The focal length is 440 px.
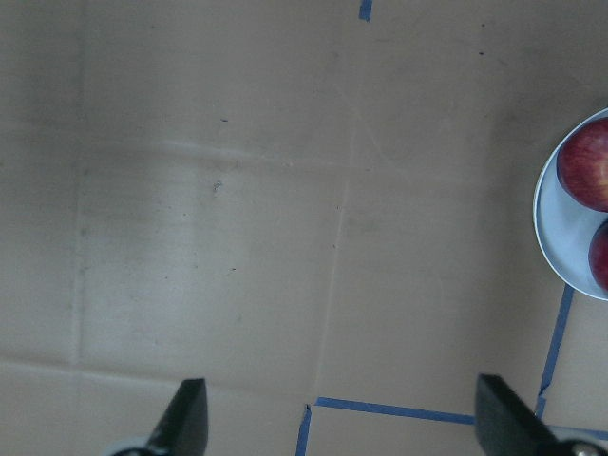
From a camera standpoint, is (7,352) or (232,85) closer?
(232,85)

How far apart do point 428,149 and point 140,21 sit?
0.934 feet

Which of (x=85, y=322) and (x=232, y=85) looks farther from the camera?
(x=85, y=322)

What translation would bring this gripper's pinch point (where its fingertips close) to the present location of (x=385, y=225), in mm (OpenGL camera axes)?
(64, 61, -262)

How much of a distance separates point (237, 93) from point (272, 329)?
230 millimetres

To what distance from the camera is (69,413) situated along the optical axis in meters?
0.461

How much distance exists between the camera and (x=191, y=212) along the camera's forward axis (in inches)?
16.62

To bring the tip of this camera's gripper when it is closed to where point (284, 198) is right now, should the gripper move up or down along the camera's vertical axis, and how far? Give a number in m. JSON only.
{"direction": "up", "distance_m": 0.088}

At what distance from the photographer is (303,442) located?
46.6cm

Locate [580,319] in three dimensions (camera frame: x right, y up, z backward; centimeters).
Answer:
(27.4, -9.0, -43.7)

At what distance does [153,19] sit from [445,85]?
0.877 feet

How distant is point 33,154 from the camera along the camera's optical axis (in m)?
0.414

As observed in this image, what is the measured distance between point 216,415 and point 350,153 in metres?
0.302

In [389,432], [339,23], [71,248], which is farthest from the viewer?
[389,432]

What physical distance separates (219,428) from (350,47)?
0.401m

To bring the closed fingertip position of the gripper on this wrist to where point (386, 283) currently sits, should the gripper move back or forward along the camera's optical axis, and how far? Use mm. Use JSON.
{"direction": "forward", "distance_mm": 273}

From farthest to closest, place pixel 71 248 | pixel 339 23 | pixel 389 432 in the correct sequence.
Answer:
pixel 389 432, pixel 71 248, pixel 339 23

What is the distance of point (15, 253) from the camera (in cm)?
43.1

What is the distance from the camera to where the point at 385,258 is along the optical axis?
0.428 m

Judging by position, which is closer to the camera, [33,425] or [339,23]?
[339,23]

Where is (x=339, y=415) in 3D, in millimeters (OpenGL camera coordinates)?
(36, -194, -460)

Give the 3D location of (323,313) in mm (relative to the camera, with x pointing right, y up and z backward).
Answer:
(18, -83, -439)

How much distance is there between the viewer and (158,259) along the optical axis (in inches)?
16.96

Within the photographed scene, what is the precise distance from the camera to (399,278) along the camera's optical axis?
1.418 feet

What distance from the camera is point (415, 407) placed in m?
0.457

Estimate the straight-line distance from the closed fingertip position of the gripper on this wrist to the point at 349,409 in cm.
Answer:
32.7

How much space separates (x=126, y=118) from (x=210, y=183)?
0.316 feet
